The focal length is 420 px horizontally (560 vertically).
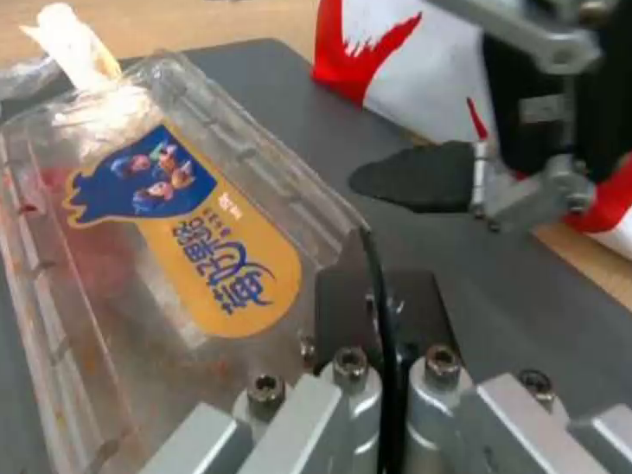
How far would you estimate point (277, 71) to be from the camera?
39.1cm

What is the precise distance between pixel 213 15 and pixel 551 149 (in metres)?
0.455

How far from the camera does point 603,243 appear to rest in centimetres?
24.5

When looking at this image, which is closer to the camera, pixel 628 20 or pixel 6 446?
pixel 628 20

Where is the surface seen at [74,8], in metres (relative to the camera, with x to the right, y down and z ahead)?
(-0.270, -0.192, 0.486)

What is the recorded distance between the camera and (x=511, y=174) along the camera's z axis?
0.536 ft

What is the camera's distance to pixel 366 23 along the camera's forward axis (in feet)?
0.994

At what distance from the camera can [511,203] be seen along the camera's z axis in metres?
0.163

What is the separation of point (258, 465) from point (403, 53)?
0.837 feet

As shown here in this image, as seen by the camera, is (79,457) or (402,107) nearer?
(79,457)

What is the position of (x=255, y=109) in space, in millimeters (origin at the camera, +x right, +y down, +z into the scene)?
(-46, -73, 329)

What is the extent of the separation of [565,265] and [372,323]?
0.598ft

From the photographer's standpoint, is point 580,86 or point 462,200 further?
point 462,200

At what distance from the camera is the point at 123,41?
1.377 feet

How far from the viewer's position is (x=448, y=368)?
0.088 m

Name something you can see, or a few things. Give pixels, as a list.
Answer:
- tray (158, 240)

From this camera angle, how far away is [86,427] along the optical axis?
0.147 m

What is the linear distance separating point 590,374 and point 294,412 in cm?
16.0
